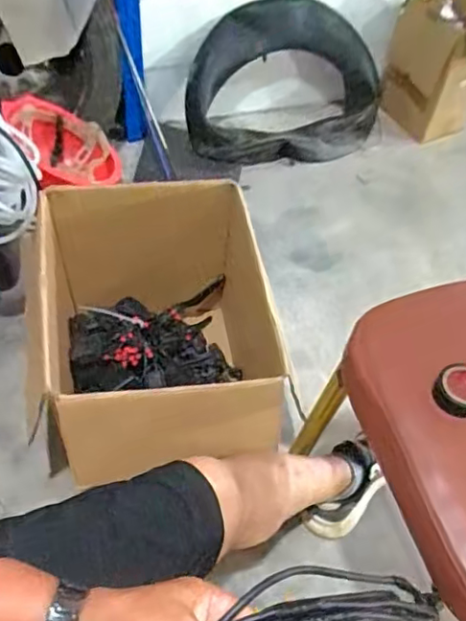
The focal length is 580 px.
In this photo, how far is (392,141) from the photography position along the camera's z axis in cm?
161.7

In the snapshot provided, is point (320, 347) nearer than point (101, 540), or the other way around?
point (101, 540)

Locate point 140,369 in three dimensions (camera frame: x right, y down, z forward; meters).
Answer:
(-0.149, 0.104, 0.933)

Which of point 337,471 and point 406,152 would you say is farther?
point 406,152

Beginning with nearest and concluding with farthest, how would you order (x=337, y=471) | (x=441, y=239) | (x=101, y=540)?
(x=101, y=540) → (x=337, y=471) → (x=441, y=239)

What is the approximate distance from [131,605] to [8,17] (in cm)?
145.5

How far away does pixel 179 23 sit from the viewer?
1.481m

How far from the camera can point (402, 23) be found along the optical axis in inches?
62.74

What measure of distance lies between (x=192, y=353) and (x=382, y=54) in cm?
108.0

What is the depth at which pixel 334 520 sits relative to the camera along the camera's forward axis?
0.876 m

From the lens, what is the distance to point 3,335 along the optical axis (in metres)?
1.104

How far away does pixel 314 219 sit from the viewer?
4.647 feet

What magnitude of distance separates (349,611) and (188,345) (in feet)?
2.195

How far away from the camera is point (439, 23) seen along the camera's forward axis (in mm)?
1560

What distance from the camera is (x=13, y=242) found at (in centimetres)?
99.3

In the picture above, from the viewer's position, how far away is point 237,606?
34.5 cm

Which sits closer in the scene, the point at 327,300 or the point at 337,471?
the point at 337,471

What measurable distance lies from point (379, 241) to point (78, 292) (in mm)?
686

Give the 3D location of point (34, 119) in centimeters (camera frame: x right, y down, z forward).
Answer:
(-40.9, -36.9, 131.9)

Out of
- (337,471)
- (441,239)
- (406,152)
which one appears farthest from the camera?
(406,152)

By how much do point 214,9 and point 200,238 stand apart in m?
0.662

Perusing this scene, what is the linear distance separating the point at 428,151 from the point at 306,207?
1.344 feet

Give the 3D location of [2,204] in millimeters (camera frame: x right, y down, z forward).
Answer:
(-354, -147, 950)
